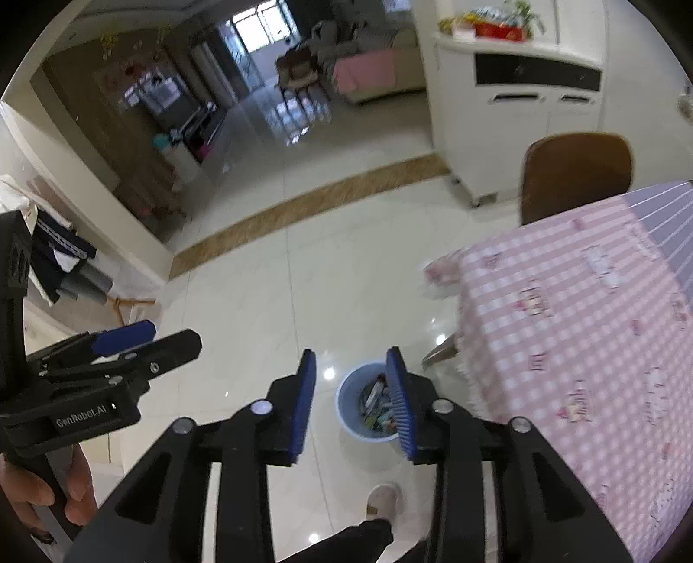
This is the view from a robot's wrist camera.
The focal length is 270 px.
does the surface at <528, 270> exceed 0.56 metres in distance from the camera
Answer yes or no. No.
how far away is the surface at <190, 293> from the camera in this shot 1.5 metres.
Which of the surface at <576, 284> and the surface at <357, 263> is at the front, depth-wise? The surface at <576, 284>.
The surface at <416, 169> or the surface at <453, 461>: which one is farther away from the camera? The surface at <416, 169>.
Give the depth of the surface at <275, 216> relative to the camera. 1.6 metres.
distance from the surface at <275, 216> to the surface at <416, 169>? 0.9 metres.
If I drew a straight line from the surface at <453, 461> to the surface at <576, 284>, how long would it be? 0.3 metres.
